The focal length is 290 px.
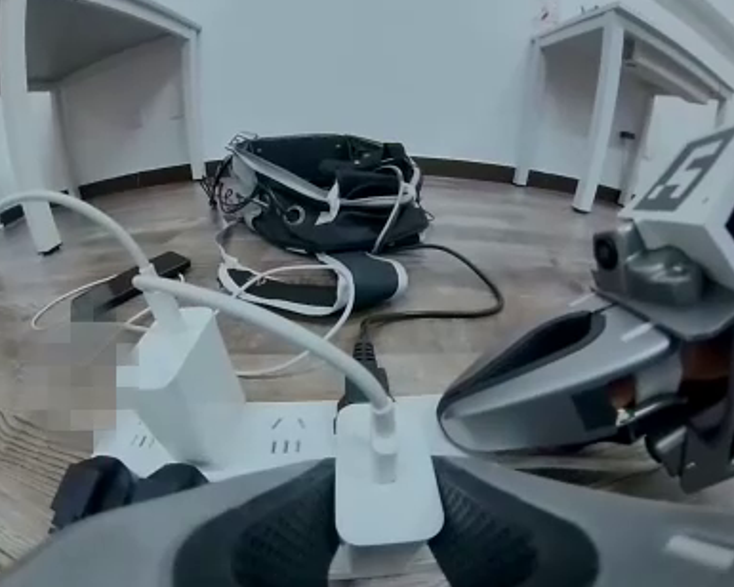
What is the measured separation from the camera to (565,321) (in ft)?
0.443

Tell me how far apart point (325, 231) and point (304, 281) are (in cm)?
8.2

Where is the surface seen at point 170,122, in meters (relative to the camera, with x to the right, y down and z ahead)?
(-0.986, -0.877, 1.212)

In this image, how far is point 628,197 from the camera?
135.4 centimetres

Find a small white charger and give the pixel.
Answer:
[389,494]

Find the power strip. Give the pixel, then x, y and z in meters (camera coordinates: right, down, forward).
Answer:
(275, 437), at (-0.049, 0.075, 0.137)

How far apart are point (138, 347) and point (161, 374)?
0.084 ft

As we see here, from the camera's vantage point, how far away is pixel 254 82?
1.159m

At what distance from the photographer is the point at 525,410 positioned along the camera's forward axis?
3.96 inches

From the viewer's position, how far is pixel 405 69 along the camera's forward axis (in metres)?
1.145

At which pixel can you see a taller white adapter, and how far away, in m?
[182, 380], 0.096 m

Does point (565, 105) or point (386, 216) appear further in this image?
point (565, 105)

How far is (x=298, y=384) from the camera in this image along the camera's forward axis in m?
0.210

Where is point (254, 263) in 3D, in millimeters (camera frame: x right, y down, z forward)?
(-163, -45, 408)

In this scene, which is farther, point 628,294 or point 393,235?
point 393,235

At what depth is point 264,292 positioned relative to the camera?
29.4cm

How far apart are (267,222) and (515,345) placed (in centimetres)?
43.3

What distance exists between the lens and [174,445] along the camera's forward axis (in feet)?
0.339

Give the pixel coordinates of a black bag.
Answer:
[325,189]

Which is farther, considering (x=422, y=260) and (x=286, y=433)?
(x=422, y=260)

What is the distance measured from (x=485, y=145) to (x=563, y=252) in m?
1.071
